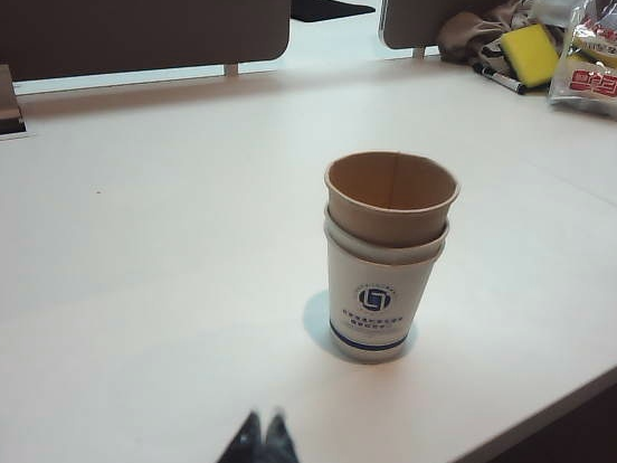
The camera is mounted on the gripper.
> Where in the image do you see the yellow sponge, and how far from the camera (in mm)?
(530, 53), 855mm
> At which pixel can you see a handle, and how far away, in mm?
I can't find the handle in this picture.
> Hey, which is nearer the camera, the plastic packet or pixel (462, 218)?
Pixel (462, 218).
